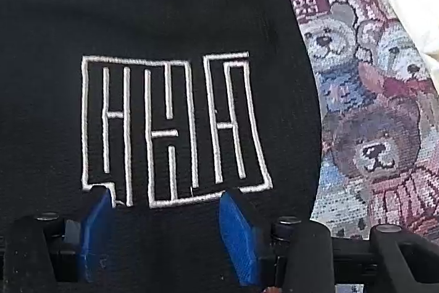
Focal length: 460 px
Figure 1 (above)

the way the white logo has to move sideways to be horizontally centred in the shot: right.
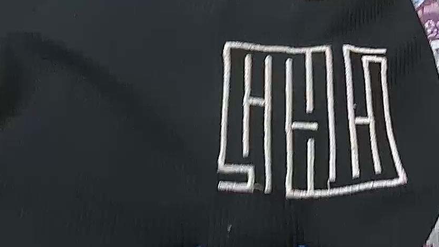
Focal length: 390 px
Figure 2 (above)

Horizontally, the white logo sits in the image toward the right.
